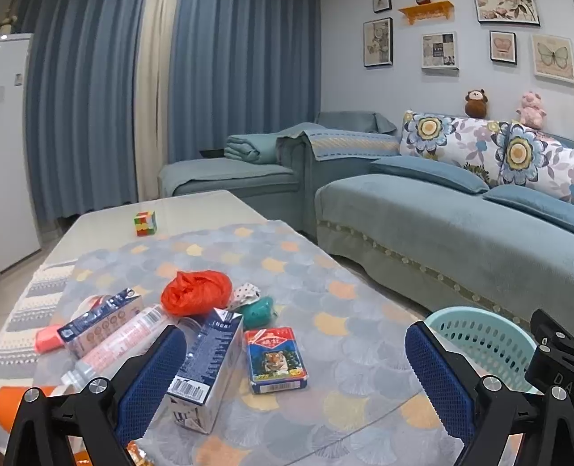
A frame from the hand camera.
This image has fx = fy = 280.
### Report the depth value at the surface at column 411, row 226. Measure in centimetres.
93.1

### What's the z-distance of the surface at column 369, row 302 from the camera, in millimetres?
405

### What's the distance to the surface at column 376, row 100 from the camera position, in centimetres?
198.5

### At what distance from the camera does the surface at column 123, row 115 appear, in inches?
69.2

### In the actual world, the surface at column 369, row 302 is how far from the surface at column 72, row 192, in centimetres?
230.2

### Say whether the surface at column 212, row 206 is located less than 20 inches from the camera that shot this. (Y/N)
N

